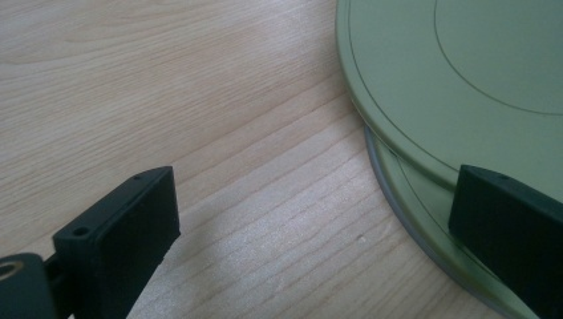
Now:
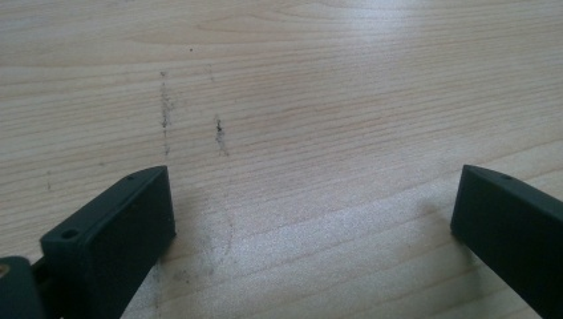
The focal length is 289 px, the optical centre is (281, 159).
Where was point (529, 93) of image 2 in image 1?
[186, 109]
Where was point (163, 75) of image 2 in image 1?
out of view
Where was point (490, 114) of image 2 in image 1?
[146, 139]
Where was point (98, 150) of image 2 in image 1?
out of view
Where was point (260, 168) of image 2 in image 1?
out of view
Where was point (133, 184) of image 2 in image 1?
on the gripper
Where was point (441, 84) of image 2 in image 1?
[108, 120]
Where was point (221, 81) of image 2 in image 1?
out of view
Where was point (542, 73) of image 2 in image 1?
[202, 86]
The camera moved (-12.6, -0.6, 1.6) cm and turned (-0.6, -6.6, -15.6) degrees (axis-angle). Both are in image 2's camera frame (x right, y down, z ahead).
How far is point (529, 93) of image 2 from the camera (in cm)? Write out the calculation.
Match in image 1: (186, 109)
Lens distortion: small
Without the rotation = (186, 109) rotated by (0.6, 6.6, 15.6) degrees = (238, 89)
Disparity in x = 238 - 529 = -291 px
Pixels from centre = 238 - 281 = -43 px
Depth = (focal length * move right - pixels from centre * move ahead) / disparity = (289 * (-12.6) - (-43) * 1.6) / (-291) = (-3641.4 - (-68.8)) / (-291) = -3572.6 / (-291) = 12.3 cm
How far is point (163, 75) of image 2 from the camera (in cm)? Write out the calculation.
Match in image 1: out of view, so can't triangulate
Depth by eye ≈ 12.8 cm
